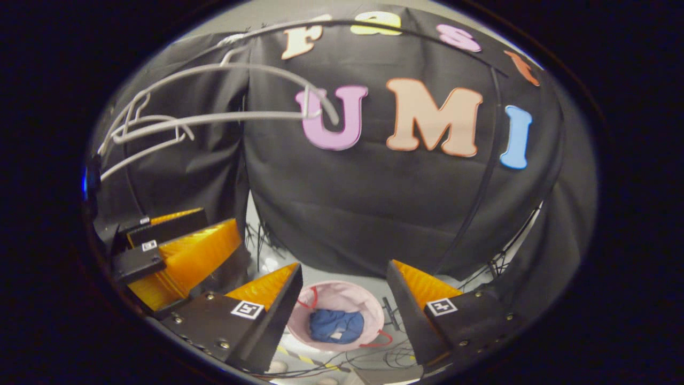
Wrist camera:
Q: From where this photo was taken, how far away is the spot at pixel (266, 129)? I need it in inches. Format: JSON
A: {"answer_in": 27.9}
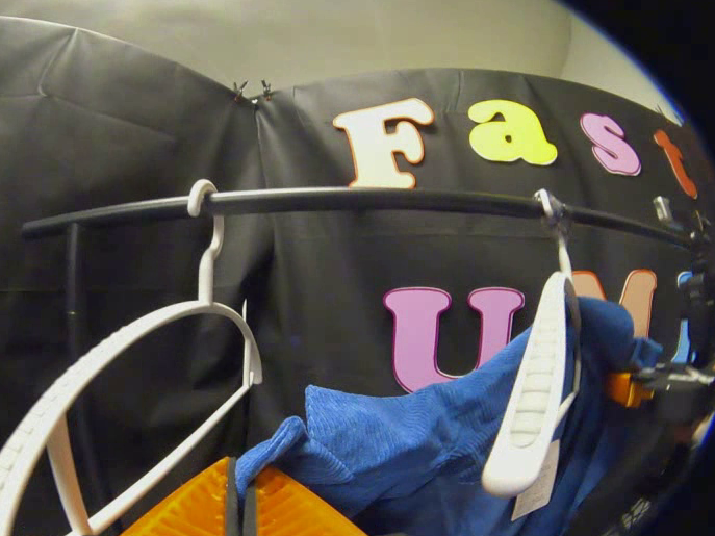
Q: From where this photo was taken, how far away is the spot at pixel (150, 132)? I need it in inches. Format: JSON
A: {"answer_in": 22.1}
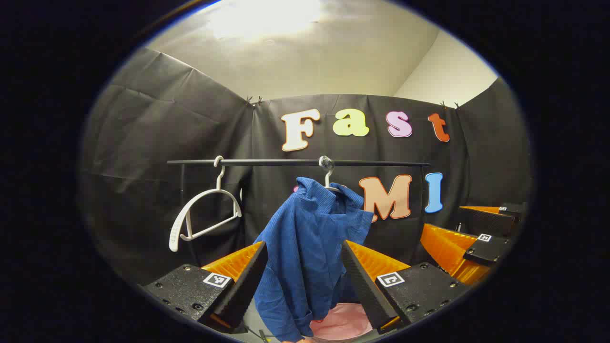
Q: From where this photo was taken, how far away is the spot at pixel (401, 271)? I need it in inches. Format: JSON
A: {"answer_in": 2.4}
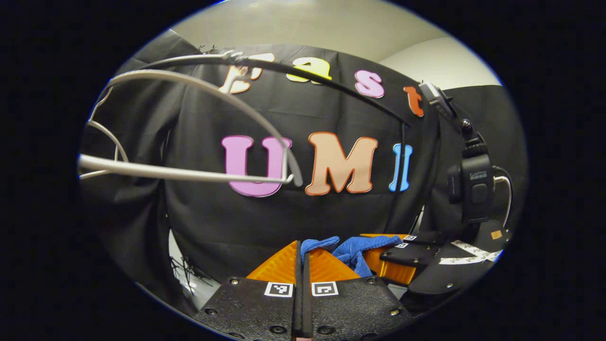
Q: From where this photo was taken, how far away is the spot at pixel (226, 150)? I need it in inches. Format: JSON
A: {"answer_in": 24.6}
